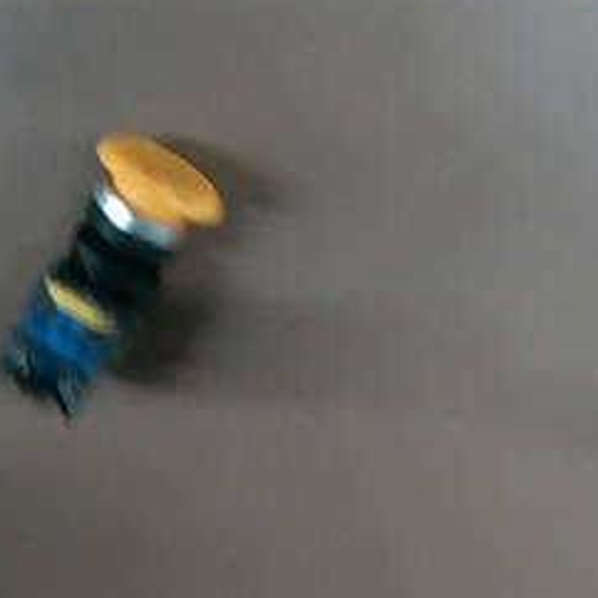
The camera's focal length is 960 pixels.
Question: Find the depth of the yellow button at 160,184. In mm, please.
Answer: 270 millimeters

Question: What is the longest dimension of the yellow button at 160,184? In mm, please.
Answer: 40 millimeters

